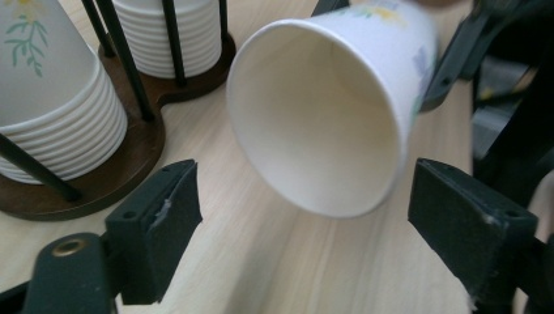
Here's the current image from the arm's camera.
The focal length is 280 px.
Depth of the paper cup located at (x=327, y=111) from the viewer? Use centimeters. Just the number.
14.3
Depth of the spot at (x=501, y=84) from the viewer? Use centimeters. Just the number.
142.9
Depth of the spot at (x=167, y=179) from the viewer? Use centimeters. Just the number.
8.0
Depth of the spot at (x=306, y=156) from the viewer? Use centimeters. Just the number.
13.4
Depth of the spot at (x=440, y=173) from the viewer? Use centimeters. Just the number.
7.3
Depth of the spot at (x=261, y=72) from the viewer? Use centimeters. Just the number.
11.1
